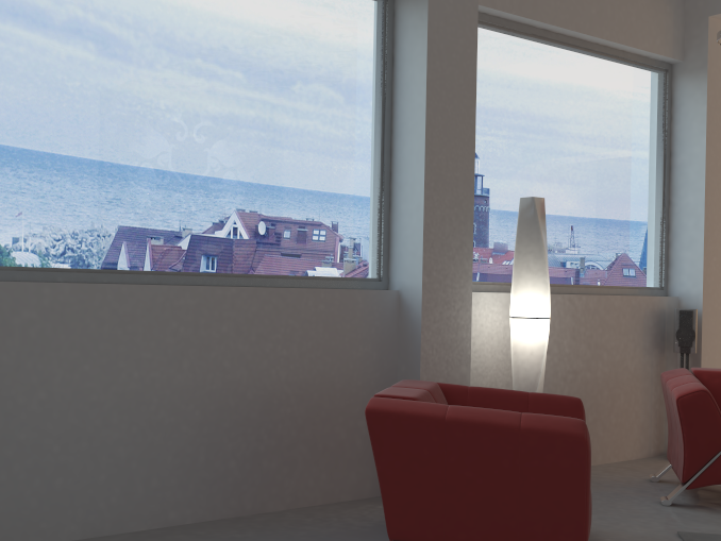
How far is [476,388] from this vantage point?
15.9ft

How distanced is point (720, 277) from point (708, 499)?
2.20 meters

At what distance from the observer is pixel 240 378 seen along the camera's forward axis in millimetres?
4889

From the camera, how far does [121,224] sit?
15.2 feet

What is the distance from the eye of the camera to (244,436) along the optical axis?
4899 mm

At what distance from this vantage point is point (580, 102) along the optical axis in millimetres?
6769

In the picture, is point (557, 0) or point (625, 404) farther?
point (625, 404)

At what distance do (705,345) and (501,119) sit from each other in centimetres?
244

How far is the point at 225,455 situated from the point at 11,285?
141cm

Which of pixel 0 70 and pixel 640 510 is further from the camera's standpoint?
pixel 640 510

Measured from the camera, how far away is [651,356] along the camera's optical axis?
23.2ft

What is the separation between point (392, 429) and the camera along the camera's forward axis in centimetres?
394

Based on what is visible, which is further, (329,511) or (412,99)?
(412,99)

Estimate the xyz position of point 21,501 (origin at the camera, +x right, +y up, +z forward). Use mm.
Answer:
(-1526, -1040, 4185)

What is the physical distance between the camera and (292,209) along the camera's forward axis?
525 cm

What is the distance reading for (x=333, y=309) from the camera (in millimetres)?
5263

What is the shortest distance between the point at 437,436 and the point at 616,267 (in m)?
3.56

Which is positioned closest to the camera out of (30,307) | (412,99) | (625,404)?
(30,307)

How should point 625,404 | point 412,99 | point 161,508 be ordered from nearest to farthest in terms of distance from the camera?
point 161,508
point 412,99
point 625,404

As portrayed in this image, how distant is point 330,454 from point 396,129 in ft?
6.38

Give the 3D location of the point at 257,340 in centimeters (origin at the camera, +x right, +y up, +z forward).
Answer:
(-54, -37, 496)

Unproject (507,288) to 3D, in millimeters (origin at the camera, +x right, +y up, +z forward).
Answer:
(973, -121, 6268)

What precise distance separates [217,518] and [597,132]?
12.9 feet
